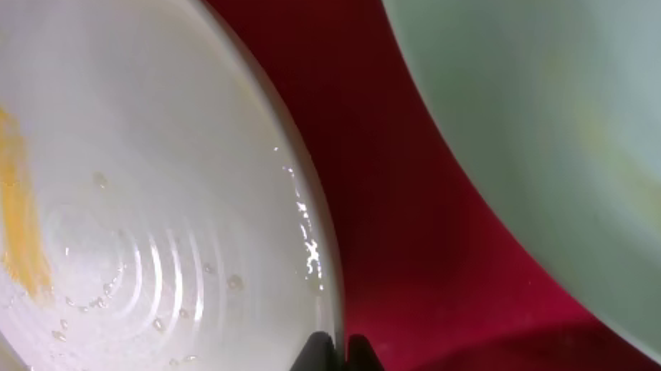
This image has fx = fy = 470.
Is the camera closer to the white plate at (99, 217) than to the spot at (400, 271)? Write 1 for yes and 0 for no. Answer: 0
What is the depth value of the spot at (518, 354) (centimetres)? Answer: Roughly 9.7 centimetres.
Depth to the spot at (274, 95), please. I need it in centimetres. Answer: Roughly 10.0 centimetres.
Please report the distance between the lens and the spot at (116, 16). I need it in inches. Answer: Roughly 4.2 inches.
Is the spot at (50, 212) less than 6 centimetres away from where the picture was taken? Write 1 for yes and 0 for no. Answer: 0
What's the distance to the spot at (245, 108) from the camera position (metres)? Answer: Roughly 0.099 metres.
